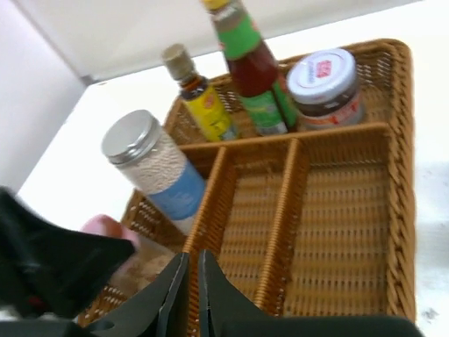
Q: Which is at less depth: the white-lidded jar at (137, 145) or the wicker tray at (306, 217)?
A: the white-lidded jar
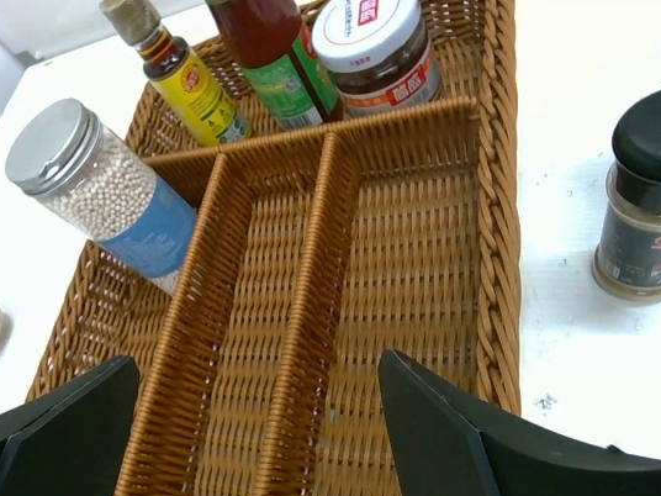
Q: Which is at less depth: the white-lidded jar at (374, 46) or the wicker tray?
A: the white-lidded jar
